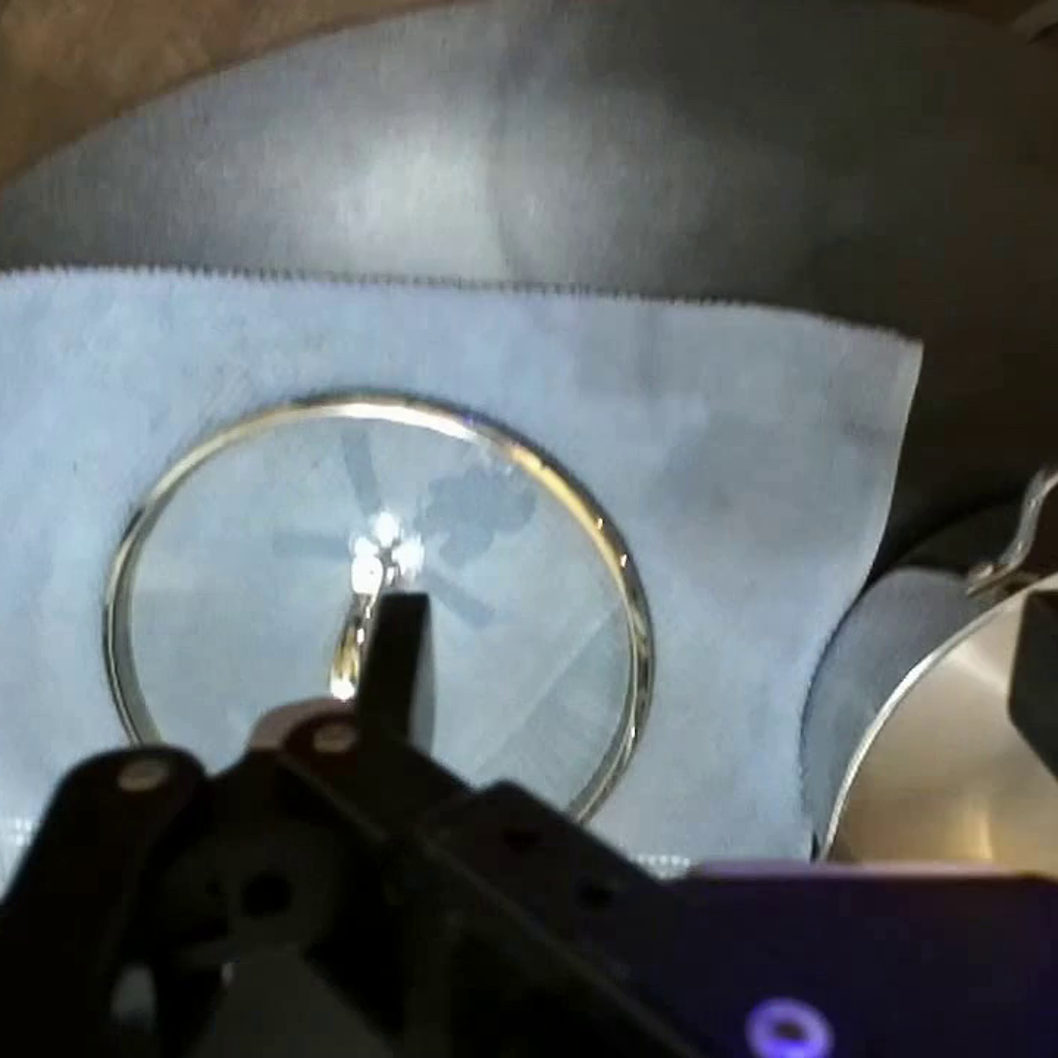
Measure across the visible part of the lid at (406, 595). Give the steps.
True size ≈ 24.4 cm
Edge pixels: (116, 559), (648, 625)
Apparent size = √((648 − 116)² + (625 − 559)²) = 536 px
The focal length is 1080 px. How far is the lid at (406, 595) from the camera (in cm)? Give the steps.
Distance = focal length × true size / apparent size = 1080 × 24.4 / 536 = 49.2 cm
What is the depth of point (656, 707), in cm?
49.6
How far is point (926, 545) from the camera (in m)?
0.47
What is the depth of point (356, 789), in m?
0.11
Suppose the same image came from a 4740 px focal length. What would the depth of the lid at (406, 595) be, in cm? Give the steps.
Distance = focal length × true size / apparent size = 4740 × 24.4 / 536 = 215.8 cm
